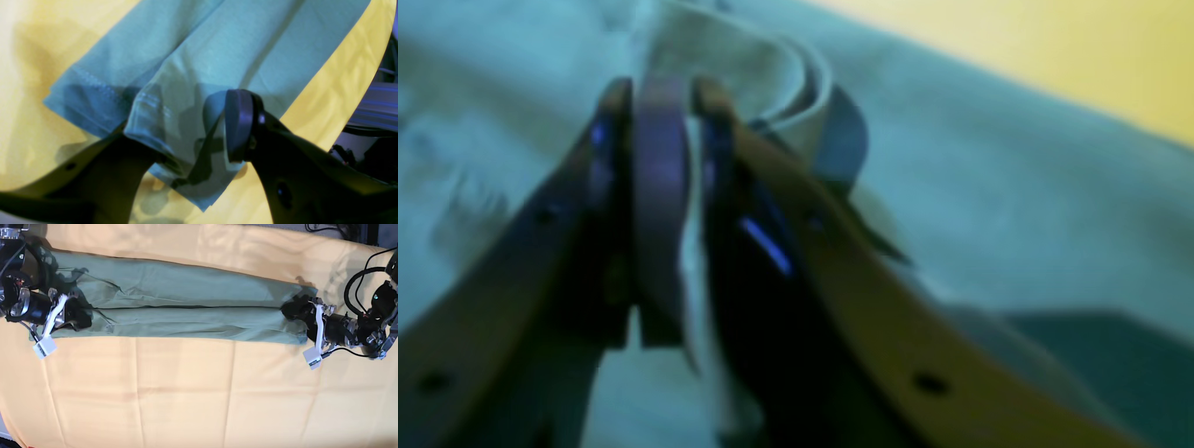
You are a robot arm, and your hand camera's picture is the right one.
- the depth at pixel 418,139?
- 17.4cm, roughly.
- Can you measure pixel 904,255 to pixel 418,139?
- roughly 14.1cm
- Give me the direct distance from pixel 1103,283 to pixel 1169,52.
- Around 5.9cm.
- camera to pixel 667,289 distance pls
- Looks like 9.6cm.
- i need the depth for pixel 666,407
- Its depth is about 16.2cm.
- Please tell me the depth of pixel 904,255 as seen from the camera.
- Somewhere near 16.0cm.
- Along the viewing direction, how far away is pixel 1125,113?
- 16.7cm.
